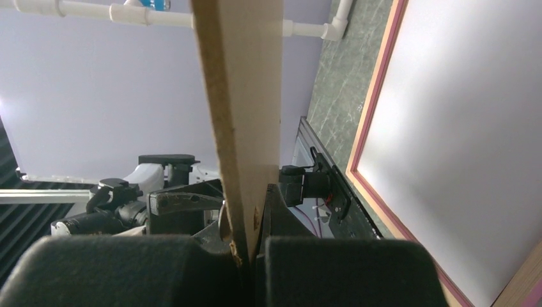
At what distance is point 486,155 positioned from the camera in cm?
29.4

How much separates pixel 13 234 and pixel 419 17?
144.66 inches

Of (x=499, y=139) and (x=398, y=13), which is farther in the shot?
(x=398, y=13)

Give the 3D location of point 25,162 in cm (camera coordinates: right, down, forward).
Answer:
(-80.5, 3.4, 88.0)

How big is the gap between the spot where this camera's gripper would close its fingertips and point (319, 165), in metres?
0.57

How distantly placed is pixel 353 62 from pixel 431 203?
0.34 metres

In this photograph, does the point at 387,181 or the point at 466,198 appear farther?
the point at 387,181

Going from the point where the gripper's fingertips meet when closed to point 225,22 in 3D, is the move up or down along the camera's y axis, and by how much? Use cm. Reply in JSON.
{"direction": "up", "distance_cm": 4.3}

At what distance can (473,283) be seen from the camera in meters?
0.30

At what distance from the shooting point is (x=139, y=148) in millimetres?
898

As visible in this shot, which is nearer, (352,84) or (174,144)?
(352,84)

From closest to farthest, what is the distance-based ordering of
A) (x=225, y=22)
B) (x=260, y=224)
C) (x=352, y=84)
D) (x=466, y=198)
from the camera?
(x=225, y=22) < (x=260, y=224) < (x=466, y=198) < (x=352, y=84)

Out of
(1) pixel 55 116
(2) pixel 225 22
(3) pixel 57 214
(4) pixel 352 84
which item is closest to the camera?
(2) pixel 225 22

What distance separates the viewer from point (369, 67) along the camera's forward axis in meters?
0.53

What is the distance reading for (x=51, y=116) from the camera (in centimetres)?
81.9

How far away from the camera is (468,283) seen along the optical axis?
309mm

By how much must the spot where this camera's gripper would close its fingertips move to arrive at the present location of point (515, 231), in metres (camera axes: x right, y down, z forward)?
(0.237, 0.058, 0.115)

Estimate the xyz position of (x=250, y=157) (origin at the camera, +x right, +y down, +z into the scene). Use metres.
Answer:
(-0.008, 0.001, 0.084)

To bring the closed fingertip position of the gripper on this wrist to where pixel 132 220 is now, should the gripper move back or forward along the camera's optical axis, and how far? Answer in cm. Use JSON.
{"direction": "forward", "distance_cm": 20.3}

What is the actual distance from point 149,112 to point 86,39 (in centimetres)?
23.9

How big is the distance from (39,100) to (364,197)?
3.032 feet

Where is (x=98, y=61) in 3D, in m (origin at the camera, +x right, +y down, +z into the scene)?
(-0.485, -0.247, 0.749)

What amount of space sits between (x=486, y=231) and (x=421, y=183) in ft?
0.34

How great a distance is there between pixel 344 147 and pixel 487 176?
1.083 feet

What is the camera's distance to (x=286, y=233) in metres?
0.08

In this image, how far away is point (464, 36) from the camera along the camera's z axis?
12.85 inches

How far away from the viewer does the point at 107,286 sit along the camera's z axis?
0.097ft
